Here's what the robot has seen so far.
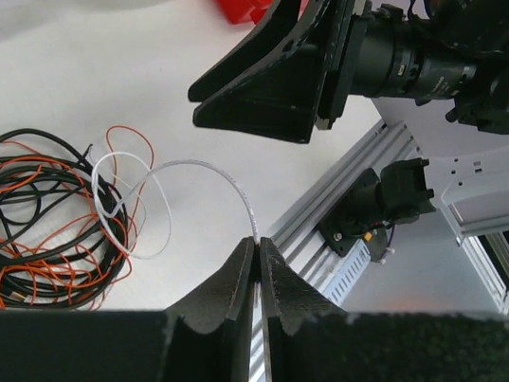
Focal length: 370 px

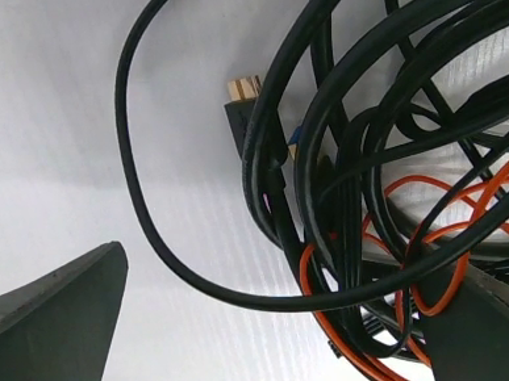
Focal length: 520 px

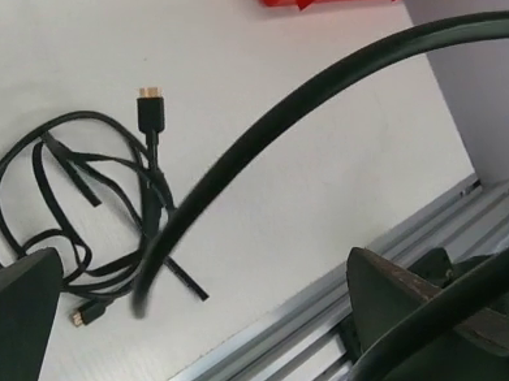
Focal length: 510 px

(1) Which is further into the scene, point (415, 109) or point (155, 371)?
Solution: point (415, 109)
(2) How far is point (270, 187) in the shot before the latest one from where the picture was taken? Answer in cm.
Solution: around 14.1 centimeters
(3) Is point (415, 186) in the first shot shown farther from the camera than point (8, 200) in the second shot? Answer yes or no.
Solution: yes
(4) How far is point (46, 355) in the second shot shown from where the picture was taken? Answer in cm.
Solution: around 10.0 centimeters
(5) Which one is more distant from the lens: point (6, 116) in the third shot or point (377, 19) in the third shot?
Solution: point (377, 19) in the third shot
